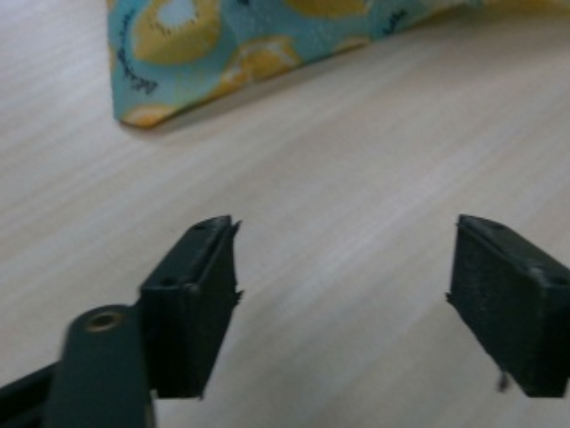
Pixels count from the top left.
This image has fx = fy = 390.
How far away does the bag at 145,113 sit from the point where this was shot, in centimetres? 17.0 centimetres
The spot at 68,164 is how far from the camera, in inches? 6.3 inches
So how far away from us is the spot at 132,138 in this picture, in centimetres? 16.7 centimetres
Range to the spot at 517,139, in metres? 0.162 metres
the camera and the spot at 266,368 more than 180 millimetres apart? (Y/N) N
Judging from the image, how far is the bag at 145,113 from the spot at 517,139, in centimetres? 16.2 centimetres
